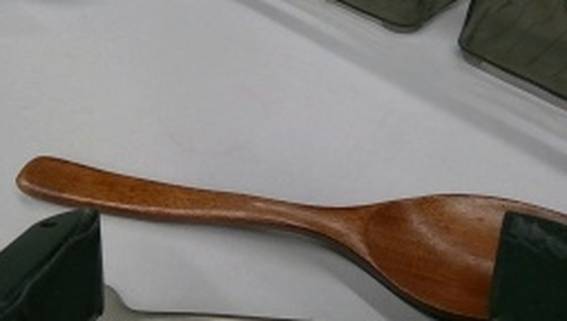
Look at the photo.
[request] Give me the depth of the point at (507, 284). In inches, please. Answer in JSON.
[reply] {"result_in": 3.5}
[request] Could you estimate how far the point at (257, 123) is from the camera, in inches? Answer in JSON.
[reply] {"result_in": 7.3}
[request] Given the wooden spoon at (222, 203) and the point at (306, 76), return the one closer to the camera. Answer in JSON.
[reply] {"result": "wooden spoon at (222, 203)"}
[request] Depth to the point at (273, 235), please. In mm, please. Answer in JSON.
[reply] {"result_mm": 151}
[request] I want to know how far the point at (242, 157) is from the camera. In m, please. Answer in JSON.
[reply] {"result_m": 0.174}
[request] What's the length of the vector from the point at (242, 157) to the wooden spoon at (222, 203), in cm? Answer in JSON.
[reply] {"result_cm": 2.9}
